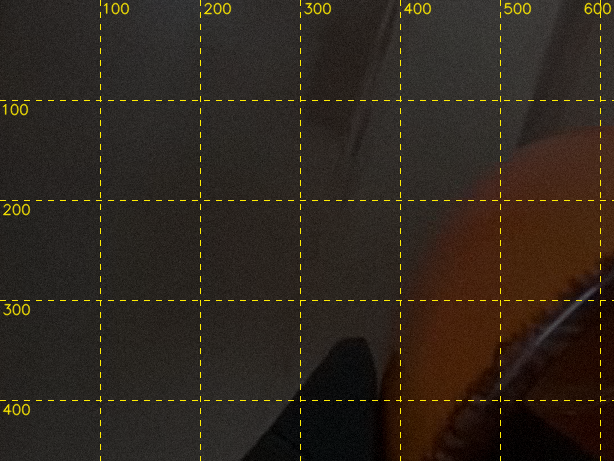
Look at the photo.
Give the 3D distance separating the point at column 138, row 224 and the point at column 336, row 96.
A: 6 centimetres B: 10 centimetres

A

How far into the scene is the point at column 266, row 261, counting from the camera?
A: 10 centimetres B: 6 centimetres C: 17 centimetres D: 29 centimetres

C

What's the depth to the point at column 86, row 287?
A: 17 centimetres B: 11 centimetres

A

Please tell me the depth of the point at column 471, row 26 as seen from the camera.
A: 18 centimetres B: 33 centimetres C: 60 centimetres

A

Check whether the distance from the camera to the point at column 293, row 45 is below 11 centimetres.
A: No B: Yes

A

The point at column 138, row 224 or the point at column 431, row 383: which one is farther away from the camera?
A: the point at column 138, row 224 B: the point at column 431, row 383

A

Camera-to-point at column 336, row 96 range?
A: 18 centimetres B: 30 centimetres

A

